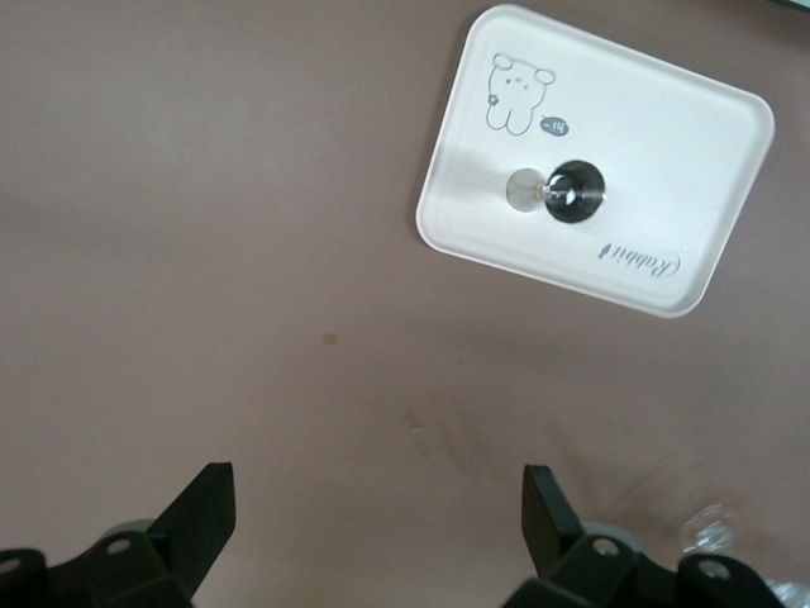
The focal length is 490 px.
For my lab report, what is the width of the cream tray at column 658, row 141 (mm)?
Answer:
Roughly 226 mm.
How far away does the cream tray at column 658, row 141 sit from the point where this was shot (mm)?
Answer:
That's 470 mm.
